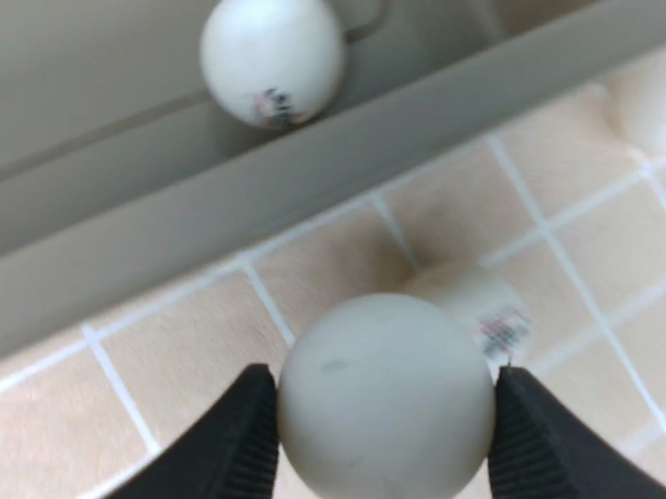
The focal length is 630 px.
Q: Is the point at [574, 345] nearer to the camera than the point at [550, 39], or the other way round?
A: point at [550, 39]
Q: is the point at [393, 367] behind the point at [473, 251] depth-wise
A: No.
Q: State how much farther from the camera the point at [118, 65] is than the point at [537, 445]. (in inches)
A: 4.3
